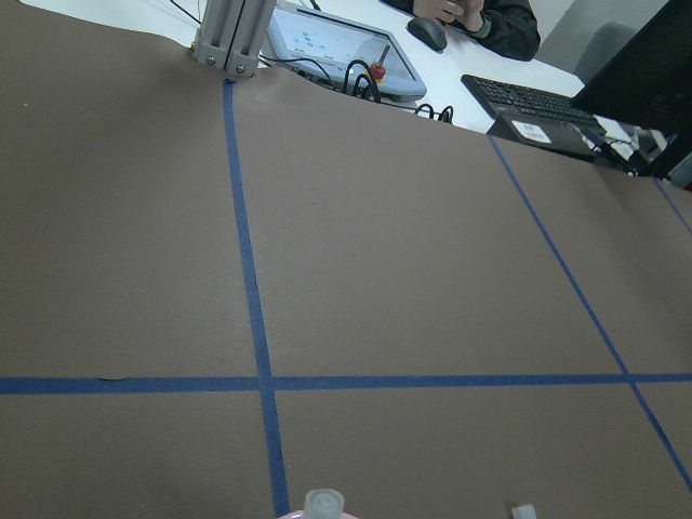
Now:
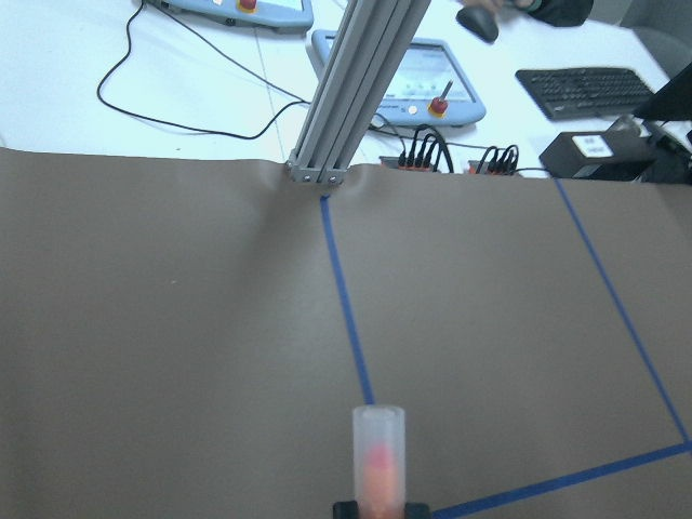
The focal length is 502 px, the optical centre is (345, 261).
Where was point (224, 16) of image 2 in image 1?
out of view
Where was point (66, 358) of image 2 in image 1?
out of view
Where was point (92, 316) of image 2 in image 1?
out of view
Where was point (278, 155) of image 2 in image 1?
hidden
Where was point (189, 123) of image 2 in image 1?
hidden
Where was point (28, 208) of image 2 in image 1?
out of view
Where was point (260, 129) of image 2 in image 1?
hidden
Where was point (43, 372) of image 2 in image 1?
out of view
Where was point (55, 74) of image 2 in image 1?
out of view
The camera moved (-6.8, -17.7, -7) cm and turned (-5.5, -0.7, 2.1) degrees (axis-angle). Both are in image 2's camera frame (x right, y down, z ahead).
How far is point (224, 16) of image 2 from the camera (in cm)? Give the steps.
Match in image 1: out of view, so can't triangulate
Depth by eye ≈ 88.2 cm
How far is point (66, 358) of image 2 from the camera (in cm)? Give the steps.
Match in image 1: out of view, so can't triangulate
Depth by eye ≈ 40.7 cm
